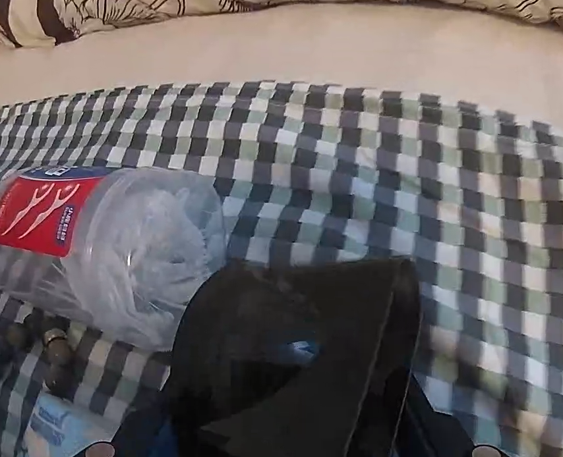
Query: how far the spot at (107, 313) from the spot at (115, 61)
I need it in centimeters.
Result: 24.0
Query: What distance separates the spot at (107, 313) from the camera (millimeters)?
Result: 124
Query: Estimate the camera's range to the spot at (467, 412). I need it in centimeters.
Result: 11.4
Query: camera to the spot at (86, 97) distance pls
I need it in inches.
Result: 9.7
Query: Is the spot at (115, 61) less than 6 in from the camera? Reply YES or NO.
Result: NO
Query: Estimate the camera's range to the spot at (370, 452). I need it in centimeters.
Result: 8.1
